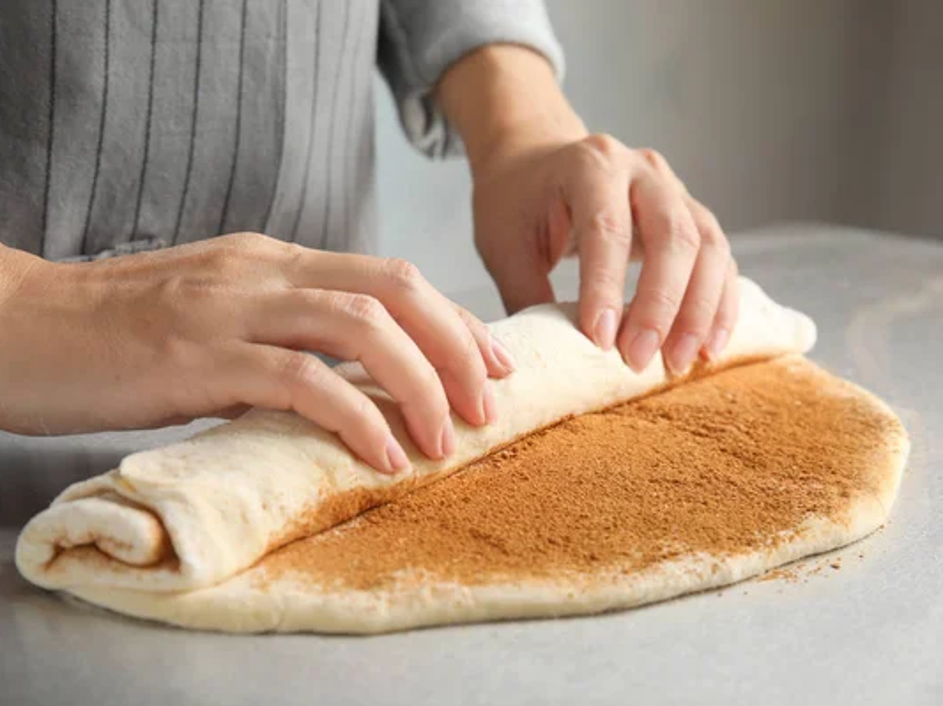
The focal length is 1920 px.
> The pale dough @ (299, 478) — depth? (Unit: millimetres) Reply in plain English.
674 mm or so.
